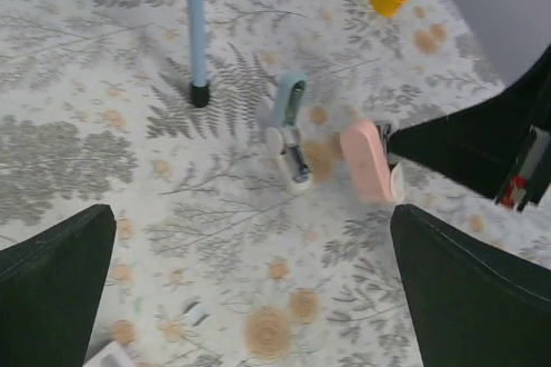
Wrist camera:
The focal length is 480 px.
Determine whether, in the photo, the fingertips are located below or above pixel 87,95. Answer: Below.
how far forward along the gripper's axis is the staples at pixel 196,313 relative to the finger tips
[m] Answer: 0.059m.
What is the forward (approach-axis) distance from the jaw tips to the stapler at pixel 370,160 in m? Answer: 0.116m.
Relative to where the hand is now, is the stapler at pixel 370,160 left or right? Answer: Right.
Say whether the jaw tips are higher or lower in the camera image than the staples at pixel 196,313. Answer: Higher.
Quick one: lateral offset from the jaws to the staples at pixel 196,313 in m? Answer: Left: 0.049m.
